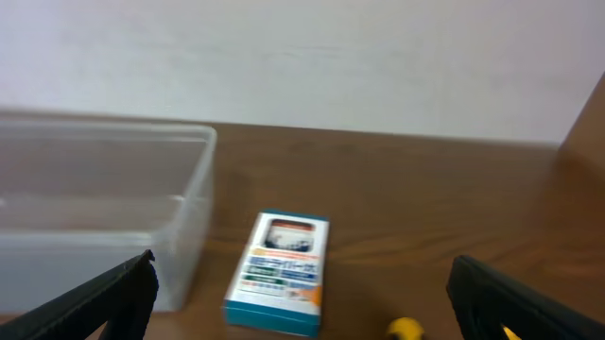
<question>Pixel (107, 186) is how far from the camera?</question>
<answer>37.8 centimeters.</answer>
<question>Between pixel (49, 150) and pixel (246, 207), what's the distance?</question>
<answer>23.6 centimeters.</answer>
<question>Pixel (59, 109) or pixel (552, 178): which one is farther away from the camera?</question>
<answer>Pixel (59, 109).</answer>
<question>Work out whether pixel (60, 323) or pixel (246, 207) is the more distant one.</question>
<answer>Pixel (246, 207).</answer>
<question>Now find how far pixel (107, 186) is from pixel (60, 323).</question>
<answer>37.0 centimeters.</answer>
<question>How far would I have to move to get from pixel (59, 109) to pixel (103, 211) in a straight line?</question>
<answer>37.9 centimeters.</answer>
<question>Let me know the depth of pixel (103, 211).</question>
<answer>36.6 centimeters.</answer>
